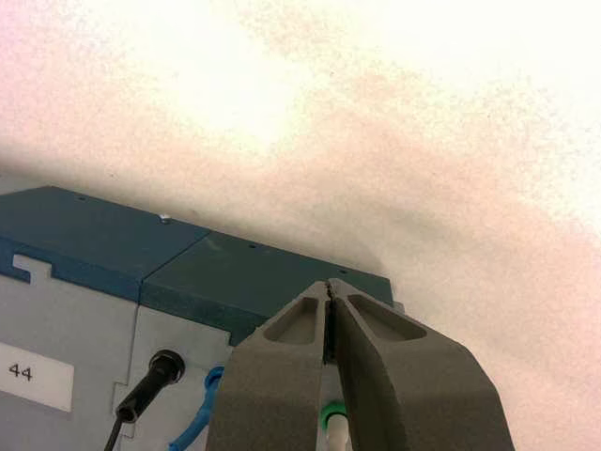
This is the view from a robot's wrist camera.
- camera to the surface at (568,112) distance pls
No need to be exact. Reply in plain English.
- From the viewpoint of this photo, the surface at (568,112) is 8 in away.
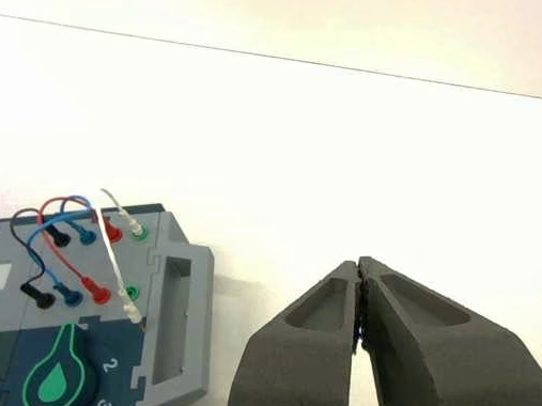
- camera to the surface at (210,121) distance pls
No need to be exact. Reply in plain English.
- From the viewpoint of this photo, the surface at (210,121) is 24 in away.
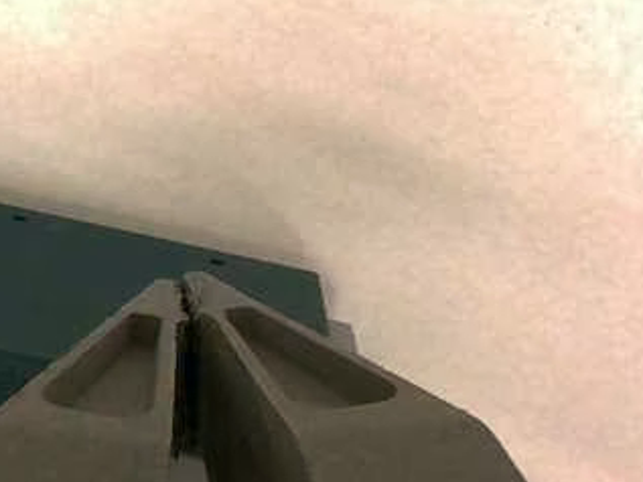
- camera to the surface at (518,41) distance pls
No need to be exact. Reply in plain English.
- From the viewpoint of this photo, the surface at (518,41) is 9 in away.
